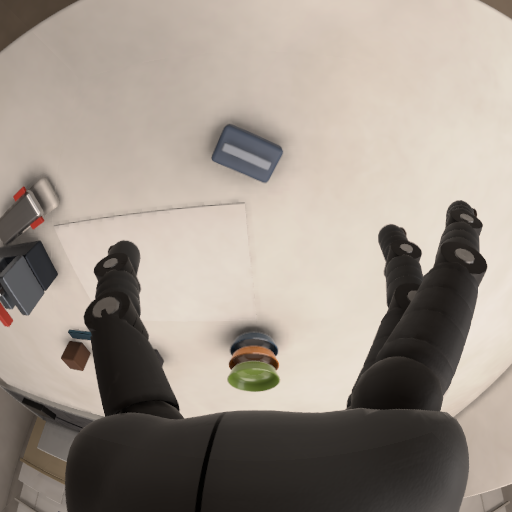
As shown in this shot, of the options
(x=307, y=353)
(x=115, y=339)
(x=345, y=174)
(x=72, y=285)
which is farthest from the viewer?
(x=307, y=353)

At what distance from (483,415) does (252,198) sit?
5.388 ft

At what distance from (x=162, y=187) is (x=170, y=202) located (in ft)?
0.075

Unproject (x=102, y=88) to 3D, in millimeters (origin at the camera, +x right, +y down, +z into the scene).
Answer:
(-185, -201, 230)

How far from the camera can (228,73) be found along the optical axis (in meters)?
0.232

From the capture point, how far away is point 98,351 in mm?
71

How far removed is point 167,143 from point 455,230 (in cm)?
29.6

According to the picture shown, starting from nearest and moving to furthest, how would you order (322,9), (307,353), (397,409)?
(397,409) → (322,9) → (307,353)

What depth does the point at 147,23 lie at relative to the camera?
0.621ft

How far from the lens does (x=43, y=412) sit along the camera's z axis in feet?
3.191

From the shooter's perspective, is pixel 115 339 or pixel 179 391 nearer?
pixel 115 339

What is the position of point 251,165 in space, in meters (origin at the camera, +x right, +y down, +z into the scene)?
(-0.005, -0.099, 0.272)

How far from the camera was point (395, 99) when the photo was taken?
0.239 metres

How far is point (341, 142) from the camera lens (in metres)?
0.276

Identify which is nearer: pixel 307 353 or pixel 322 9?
pixel 322 9

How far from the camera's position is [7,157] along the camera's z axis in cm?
26.2

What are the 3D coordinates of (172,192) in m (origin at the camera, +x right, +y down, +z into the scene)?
(-0.107, -0.081, 0.315)

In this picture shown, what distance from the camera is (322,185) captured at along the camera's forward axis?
1.014 ft

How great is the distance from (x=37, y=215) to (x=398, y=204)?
51.5 centimetres

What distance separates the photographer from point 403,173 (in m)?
0.293

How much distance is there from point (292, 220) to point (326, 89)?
17.1cm

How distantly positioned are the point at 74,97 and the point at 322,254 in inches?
16.01
